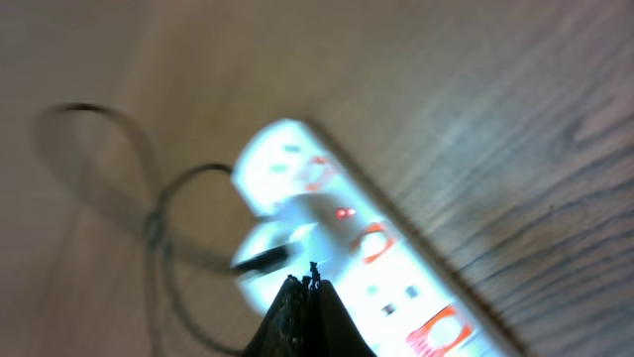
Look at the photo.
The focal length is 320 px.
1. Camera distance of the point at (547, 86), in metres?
About 0.146 m.
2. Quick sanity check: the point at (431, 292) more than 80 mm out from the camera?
Yes.
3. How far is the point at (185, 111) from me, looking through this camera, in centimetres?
About 31.6 cm.
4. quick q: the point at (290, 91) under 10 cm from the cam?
No.
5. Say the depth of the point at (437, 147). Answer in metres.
About 0.176 m.
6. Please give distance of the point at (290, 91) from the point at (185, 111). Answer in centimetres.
About 13.5 cm.
